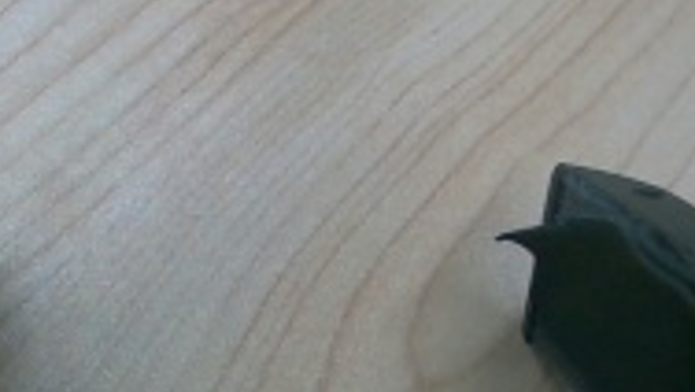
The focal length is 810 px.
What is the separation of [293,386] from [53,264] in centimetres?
3.5

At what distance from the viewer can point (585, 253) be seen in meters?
0.09

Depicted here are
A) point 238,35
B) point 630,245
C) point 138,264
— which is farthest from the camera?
point 238,35

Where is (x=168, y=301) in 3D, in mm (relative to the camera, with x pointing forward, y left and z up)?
(102, 23, -14)

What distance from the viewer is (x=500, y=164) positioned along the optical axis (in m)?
0.12

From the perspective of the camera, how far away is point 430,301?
0.11 metres

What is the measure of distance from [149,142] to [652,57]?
78mm

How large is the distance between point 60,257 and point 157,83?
0.101 feet

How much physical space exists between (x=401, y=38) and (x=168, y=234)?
1.92 inches

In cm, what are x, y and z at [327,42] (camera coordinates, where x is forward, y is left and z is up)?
(12.6, 0.4, 2.3)

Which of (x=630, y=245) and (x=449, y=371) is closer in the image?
(x=630, y=245)

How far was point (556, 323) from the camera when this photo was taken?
9.9 cm

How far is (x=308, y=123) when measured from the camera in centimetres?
11.9

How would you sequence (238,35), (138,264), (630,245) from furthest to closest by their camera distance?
1. (238,35)
2. (138,264)
3. (630,245)

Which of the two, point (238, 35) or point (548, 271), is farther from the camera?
point (238, 35)

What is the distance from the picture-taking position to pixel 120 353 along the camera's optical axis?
0.322 feet

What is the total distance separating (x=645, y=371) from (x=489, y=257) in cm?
3.6

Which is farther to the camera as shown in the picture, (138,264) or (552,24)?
(552,24)

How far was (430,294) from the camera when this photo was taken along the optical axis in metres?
0.11

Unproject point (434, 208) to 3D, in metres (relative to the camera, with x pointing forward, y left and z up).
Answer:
(0.116, -0.011, -0.002)

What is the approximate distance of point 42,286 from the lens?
10.0 cm

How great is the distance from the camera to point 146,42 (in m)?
0.12

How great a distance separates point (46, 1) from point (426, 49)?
2.35 inches
